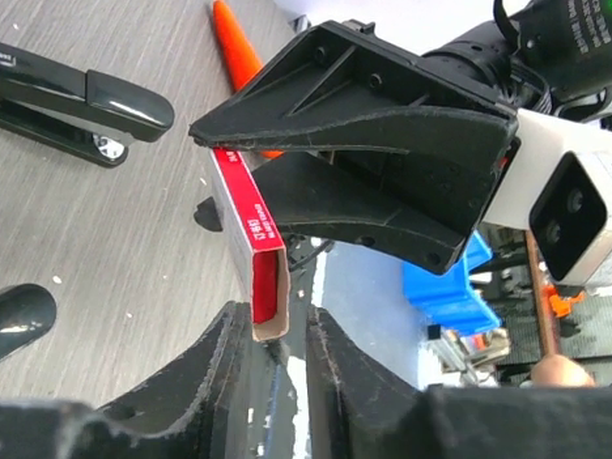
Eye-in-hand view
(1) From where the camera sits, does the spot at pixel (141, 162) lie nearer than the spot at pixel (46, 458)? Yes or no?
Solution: no
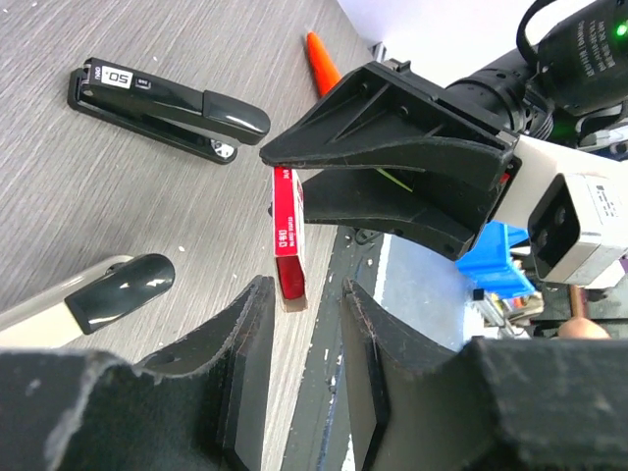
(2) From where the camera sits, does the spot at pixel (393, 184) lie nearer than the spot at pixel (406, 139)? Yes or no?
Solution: no
